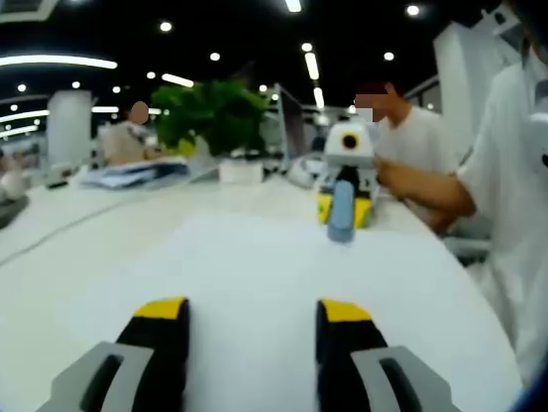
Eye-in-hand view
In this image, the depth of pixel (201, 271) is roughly 16 centimeters.
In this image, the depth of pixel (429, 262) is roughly 17 centimeters.
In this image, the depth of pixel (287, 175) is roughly 51 centimeters.
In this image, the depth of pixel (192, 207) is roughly 31 centimeters.
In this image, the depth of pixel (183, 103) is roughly 39 centimeters.
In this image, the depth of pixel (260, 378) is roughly 7 centimeters.
